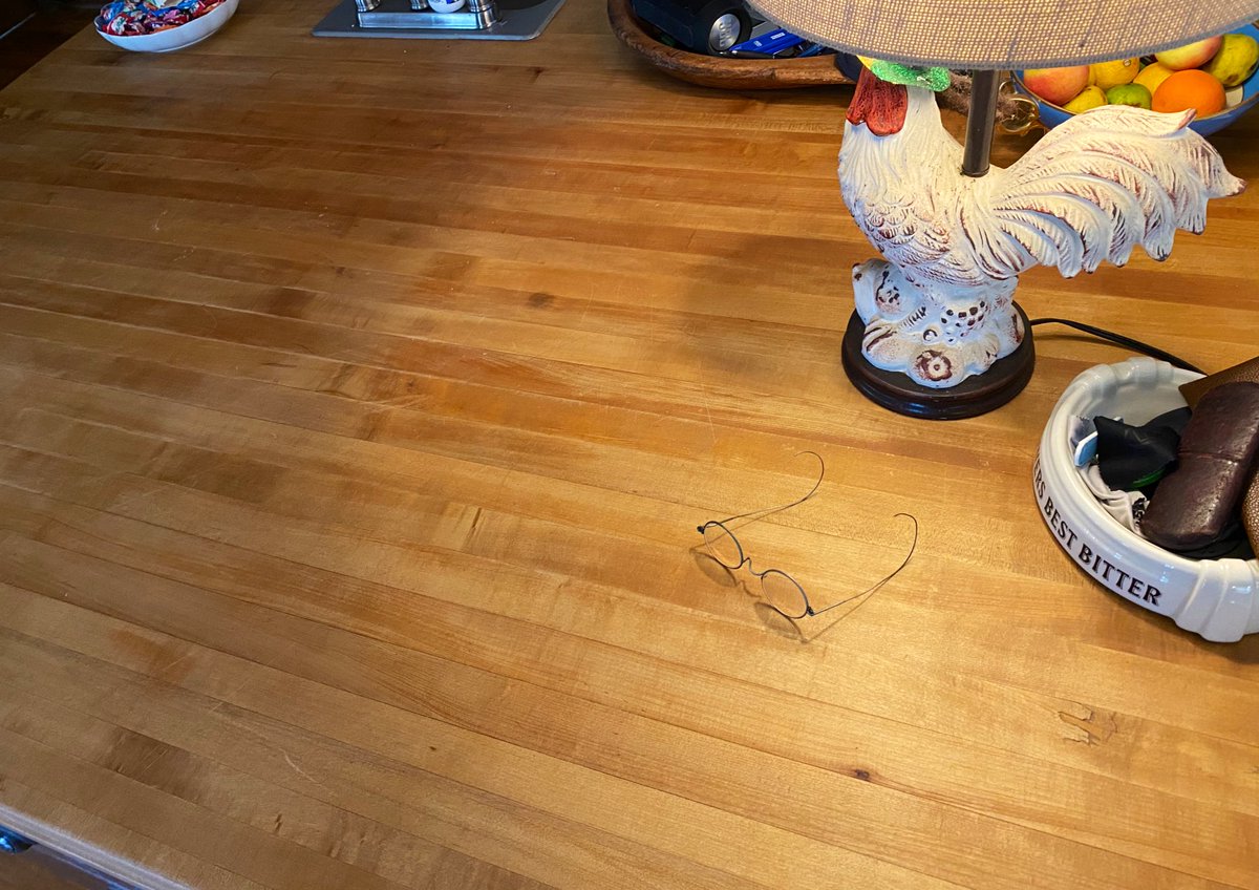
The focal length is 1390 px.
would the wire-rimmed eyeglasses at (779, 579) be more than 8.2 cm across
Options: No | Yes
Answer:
Yes
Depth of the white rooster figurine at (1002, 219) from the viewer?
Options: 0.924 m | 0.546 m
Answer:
0.924 m
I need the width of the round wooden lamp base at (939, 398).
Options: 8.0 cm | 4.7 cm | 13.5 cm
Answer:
13.5 cm
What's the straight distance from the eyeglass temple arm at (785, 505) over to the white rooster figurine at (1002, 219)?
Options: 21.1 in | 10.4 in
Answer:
10.4 in
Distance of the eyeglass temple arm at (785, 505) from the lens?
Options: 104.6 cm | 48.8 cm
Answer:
104.6 cm
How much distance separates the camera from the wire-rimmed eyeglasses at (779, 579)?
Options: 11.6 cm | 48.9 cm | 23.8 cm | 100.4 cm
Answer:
100.4 cm
